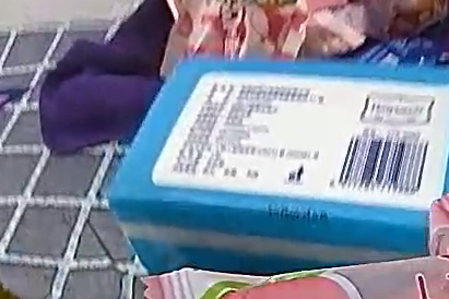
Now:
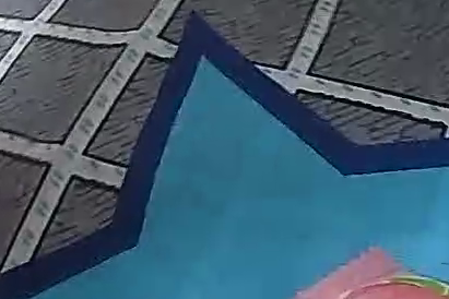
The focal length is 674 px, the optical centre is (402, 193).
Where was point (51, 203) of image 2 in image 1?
out of view
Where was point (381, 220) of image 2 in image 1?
out of view
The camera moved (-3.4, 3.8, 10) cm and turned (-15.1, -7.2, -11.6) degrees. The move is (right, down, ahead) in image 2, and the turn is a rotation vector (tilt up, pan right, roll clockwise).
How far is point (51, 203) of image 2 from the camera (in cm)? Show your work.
Same point in image 1: out of view, so can't triangulate
Estimated depth ≈ 14.2 cm
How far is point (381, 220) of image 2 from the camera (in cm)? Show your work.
Same point in image 1: out of view, so can't triangulate
Estimated depth ≈ 14.0 cm
